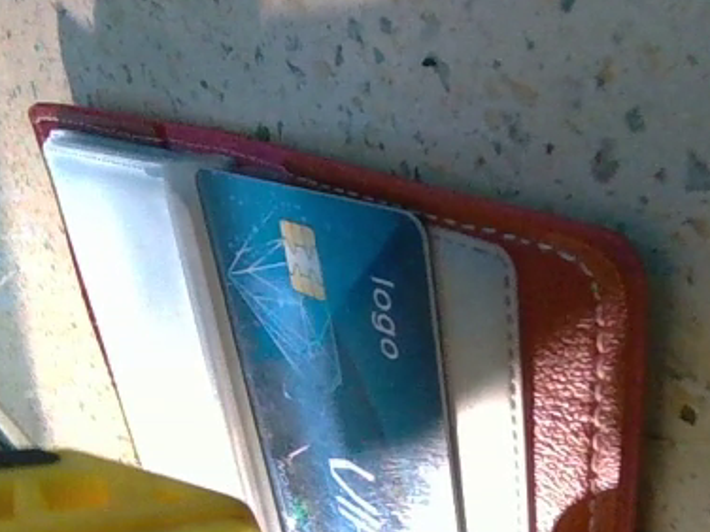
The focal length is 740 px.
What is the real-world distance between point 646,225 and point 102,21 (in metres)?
0.120

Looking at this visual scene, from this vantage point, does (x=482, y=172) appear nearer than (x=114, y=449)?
Yes

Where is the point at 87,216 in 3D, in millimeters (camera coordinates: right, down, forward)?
(-53, -10, 157)

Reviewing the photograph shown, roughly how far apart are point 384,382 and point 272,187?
0.031m

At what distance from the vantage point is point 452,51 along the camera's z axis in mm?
83

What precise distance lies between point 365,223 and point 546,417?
3.2cm

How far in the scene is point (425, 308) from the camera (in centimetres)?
8.8

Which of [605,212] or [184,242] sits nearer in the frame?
[605,212]

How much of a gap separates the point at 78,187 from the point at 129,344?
0.117 feet

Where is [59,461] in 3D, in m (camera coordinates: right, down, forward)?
(-0.050, 0.034, 0.130)

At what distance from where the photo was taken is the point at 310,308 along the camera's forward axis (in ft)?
0.355

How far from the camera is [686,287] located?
6.9 centimetres

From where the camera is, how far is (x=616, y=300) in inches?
2.68

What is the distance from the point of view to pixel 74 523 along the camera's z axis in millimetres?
115

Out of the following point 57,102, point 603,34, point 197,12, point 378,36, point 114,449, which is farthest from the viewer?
point 114,449

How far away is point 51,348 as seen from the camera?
0.285 metres

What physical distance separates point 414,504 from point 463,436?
2.0 cm

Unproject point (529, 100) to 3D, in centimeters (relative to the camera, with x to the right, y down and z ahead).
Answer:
(1.8, -1.7, 7.7)

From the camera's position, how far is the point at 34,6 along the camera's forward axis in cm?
17.8

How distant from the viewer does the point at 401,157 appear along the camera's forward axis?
3.78 inches

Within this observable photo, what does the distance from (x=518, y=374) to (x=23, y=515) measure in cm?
8.2

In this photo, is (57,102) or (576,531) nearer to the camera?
(576,531)

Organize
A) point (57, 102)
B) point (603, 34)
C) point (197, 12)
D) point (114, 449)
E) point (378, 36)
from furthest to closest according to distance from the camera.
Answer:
point (114, 449)
point (57, 102)
point (197, 12)
point (378, 36)
point (603, 34)
